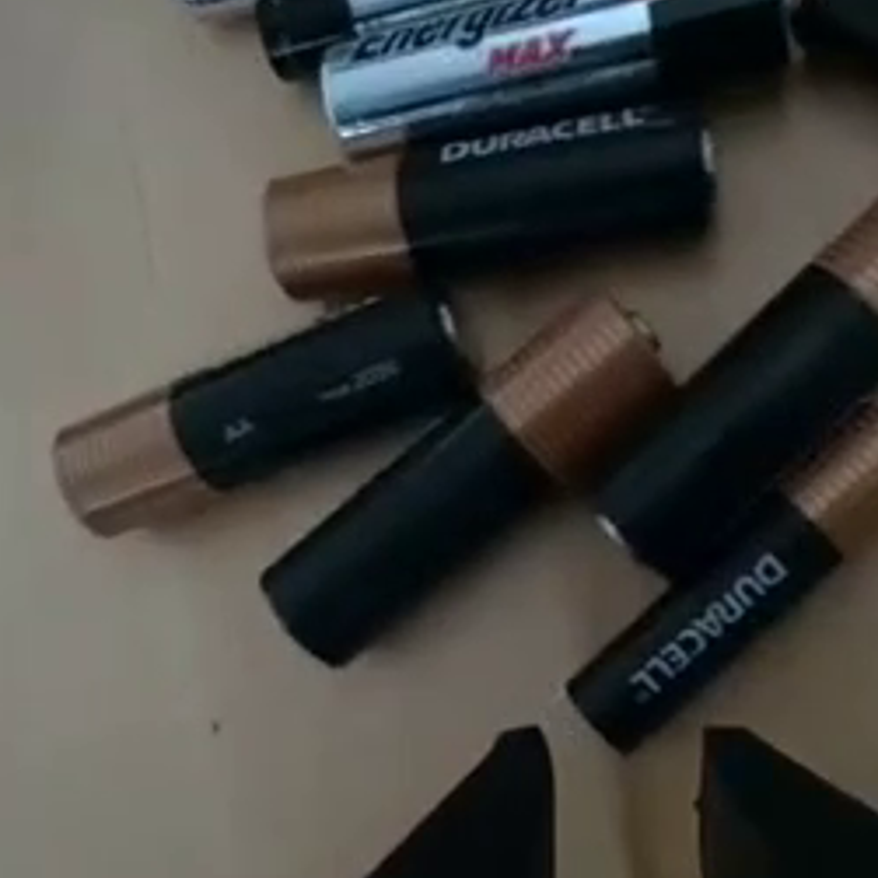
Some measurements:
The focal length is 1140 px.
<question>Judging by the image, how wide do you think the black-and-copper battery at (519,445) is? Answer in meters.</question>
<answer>~0.013 metres</answer>
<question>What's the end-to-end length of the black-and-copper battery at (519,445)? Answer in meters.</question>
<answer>~0.049 metres</answer>
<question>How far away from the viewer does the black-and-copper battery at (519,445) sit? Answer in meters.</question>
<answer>~0.118 metres</answer>
